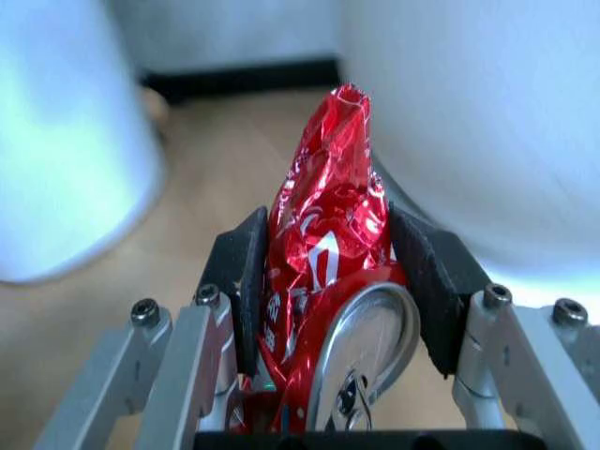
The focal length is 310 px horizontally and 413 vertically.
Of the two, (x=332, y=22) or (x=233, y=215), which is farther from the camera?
(x=332, y=22)

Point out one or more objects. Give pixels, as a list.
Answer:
- can [328, 234]

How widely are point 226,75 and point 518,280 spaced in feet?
2.417

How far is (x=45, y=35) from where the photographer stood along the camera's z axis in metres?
0.405

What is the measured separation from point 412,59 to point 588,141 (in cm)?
10.3

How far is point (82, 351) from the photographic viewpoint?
0.415 metres

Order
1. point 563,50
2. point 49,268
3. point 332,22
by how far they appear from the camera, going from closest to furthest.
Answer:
point 563,50 → point 49,268 → point 332,22

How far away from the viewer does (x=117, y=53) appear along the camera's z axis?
524 millimetres

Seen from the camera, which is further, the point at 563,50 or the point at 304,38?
the point at 304,38

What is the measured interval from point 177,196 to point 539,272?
0.552m

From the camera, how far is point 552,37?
14.5 cm

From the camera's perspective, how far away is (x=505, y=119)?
17.5cm

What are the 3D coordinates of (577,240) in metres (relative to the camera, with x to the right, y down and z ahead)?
(0.190, 0.006, 0.202)

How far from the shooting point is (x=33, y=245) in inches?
19.12

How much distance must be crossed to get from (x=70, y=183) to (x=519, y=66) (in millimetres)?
568

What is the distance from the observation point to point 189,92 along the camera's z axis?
837 mm

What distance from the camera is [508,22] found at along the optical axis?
0.500 feet

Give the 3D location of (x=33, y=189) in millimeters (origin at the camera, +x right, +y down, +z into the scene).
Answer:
(-394, -44, 448)
